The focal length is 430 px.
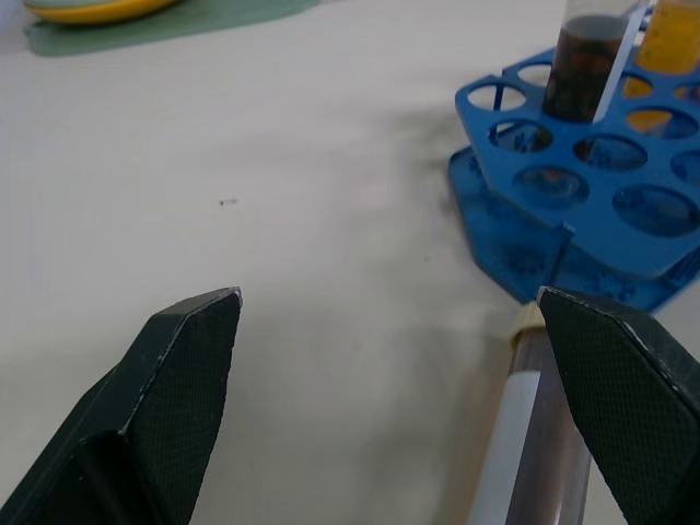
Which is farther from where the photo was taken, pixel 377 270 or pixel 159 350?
pixel 377 270

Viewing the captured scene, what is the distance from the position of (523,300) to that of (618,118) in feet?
0.30

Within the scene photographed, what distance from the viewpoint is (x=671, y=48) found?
0.20 metres

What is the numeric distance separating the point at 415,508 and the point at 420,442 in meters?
0.02

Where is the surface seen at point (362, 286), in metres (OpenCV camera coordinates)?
(0.005, 0.010, 0.188)

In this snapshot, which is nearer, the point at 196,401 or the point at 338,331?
the point at 196,401

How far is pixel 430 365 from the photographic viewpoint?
16.0 centimetres

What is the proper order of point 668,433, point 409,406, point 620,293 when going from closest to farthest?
point 668,433 < point 409,406 < point 620,293

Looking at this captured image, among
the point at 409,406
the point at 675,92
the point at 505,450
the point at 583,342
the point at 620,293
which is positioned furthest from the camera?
the point at 675,92

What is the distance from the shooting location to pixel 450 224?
0.21 meters

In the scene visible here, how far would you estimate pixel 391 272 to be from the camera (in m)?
0.19

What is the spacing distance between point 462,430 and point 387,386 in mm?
29

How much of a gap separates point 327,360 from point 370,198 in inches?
3.83

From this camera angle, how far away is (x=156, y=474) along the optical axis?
61mm

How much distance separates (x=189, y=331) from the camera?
0.07 m

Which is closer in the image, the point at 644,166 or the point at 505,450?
the point at 505,450

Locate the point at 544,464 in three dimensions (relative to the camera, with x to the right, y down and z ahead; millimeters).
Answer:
(52, 54, 115)

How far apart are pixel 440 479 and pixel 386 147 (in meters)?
0.18

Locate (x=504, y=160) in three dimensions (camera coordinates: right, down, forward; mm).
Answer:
(62, -42, 175)

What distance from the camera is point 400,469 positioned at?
13.6 cm

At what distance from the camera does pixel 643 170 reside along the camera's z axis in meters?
0.16

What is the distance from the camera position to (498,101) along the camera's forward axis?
22.2 centimetres
